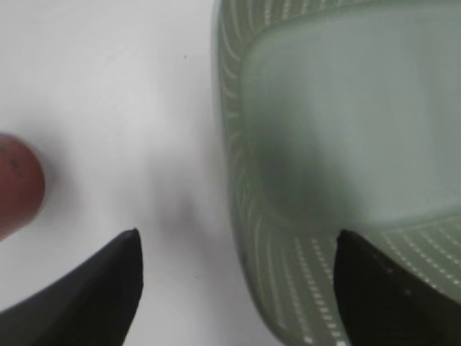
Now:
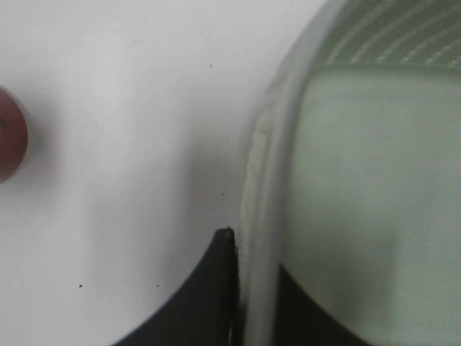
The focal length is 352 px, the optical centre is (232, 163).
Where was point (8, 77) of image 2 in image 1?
[11, 124]
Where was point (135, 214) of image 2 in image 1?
[157, 218]
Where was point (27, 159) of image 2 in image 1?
[49, 193]
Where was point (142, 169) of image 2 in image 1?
[153, 175]
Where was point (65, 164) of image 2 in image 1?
[83, 189]
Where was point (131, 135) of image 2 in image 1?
[133, 145]
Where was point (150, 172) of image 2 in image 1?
[160, 175]
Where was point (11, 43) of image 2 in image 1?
[4, 93]
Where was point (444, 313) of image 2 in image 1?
out of view
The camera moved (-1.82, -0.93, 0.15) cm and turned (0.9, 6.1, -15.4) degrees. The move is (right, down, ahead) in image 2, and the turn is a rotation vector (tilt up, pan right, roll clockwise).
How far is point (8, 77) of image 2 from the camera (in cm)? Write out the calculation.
Same point in image 1: (11, 124)
Lens distortion: small
Corrected for the turn = (11, 124) rotated by (-0.9, -6.1, 15.4) degrees = (-24, 60)
Disparity in x = -24 − 8 = -32 px
Pixels from centre = -24 − 232 = -256 px
Depth = (focal length × move right − pixels from centre × move ahead) ÷ disparity = (352 × (-1.82) − (-256) × 0.15) ÷ (-32) = (-640.64 − (-38.4)) ÷ (-32) = -602.24 ÷ (-32) = 18.8 cm
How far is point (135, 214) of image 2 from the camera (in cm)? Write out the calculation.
Same point in image 1: (157, 218)
Lens distortion: small
Corrected for the turn = (157, 218) rotated by (-0.9, -6.1, 15.4) degrees = (104, 198)
Disparity in x = 104 − 135 = -31 px
Pixels from centre = 104 − 232 = -128 px
Depth = (focal length × move right − pixels from centre × move ahead) ÷ disparity = (352 × (-1.82) − (-128) × 0.15) ÷ (-31) = (-640.64 − (-19.2)) ÷ (-31) = -621.44 ÷ (-31) = 20.0 cm
